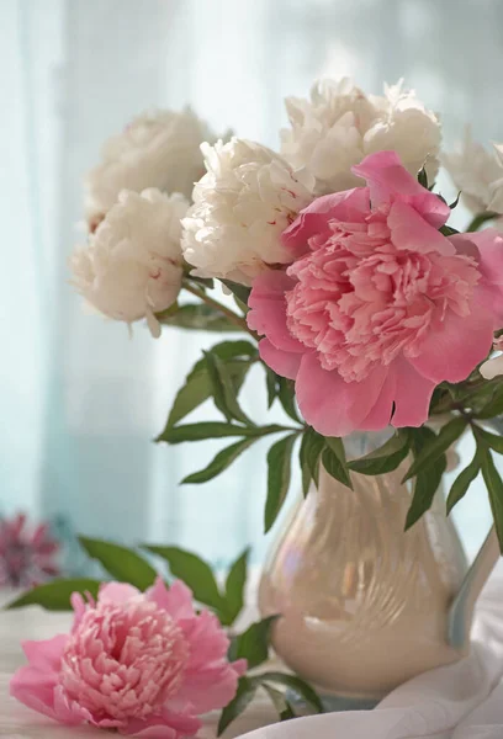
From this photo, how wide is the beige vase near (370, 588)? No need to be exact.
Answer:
about 6 inches
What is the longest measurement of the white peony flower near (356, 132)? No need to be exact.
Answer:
about 4 inches
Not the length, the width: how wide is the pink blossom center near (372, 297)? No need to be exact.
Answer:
about 4 inches
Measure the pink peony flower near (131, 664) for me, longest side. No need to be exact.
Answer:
about 6 inches
